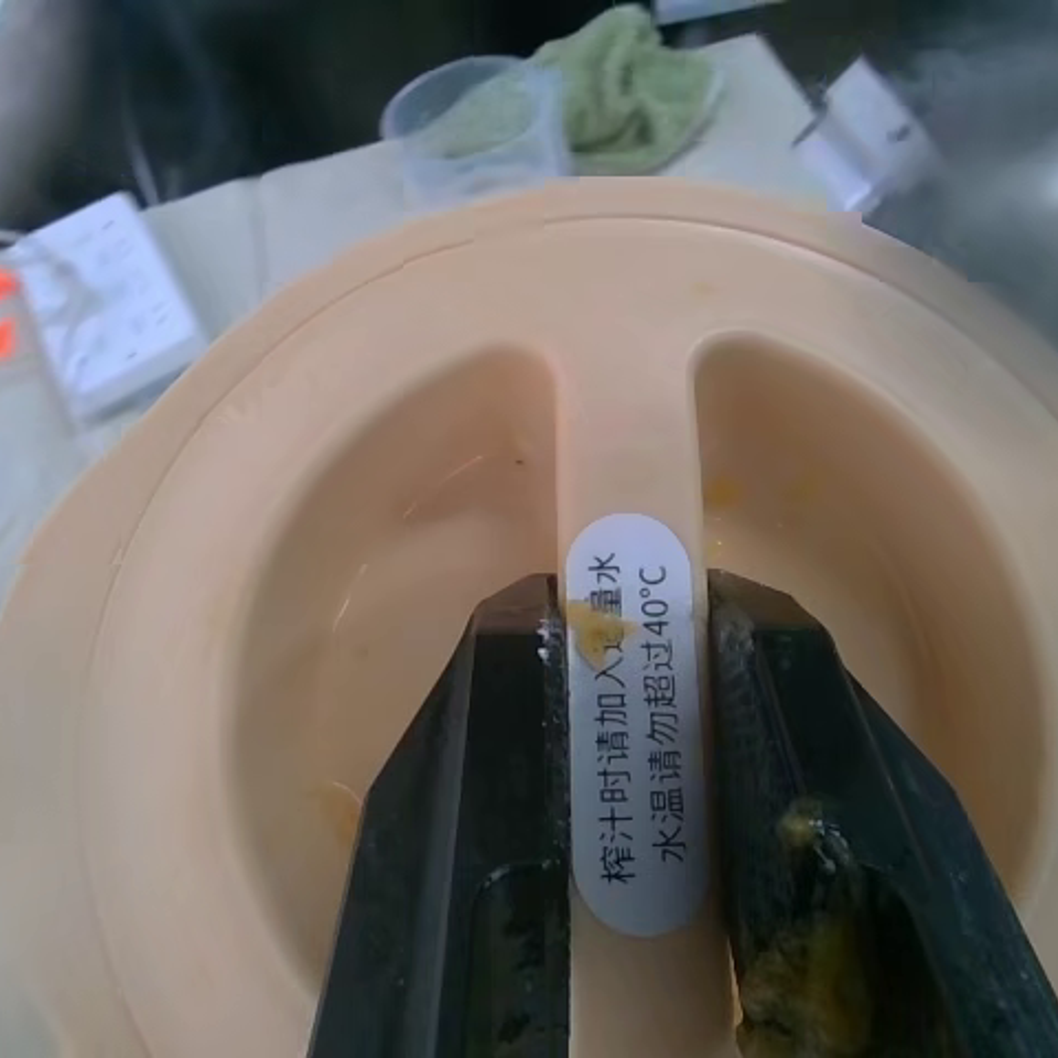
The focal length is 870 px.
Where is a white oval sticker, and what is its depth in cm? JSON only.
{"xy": [635, 693], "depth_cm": 8.2}
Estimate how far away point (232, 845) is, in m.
0.090
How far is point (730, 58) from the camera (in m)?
0.629
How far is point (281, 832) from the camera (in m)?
0.096
